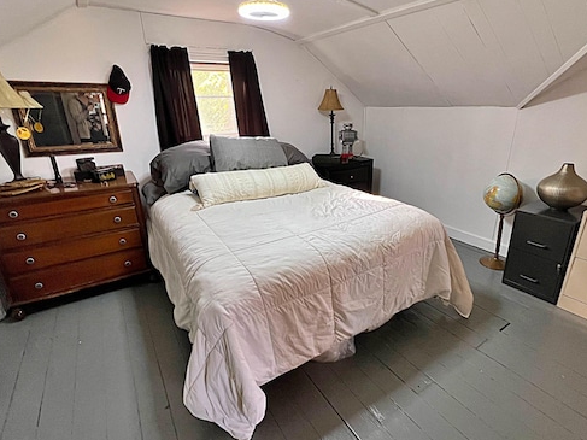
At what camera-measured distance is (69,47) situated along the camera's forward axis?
247 cm

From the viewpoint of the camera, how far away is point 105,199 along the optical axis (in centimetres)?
236

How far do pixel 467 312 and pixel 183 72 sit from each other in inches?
114

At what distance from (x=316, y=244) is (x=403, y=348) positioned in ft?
2.86

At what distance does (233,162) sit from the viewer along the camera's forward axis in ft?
8.43

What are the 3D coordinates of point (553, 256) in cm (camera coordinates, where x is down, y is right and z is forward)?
(25, 180, 213)

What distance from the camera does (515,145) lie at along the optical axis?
103 inches

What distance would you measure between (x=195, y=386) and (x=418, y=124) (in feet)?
10.4

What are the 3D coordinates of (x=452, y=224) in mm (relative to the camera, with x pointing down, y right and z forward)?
(49, 1673, 3282)

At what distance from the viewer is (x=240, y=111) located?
3.14 metres

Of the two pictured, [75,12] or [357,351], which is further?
[75,12]

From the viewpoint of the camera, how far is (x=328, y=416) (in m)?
1.51

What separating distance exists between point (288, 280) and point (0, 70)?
2504 millimetres

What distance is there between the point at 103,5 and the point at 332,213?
231cm

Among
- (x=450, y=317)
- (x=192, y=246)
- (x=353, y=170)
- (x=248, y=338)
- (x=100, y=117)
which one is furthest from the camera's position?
(x=353, y=170)

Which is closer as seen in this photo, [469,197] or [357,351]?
[357,351]

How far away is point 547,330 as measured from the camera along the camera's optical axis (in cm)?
195

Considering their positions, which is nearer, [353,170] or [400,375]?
[400,375]

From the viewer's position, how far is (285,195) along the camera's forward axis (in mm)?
2454

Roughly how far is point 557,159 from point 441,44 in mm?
1266

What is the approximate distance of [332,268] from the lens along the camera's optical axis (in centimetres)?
152

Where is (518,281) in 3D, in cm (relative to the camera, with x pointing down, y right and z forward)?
(47, 172, 236)

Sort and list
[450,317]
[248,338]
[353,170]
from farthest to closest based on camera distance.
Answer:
[353,170] → [450,317] → [248,338]
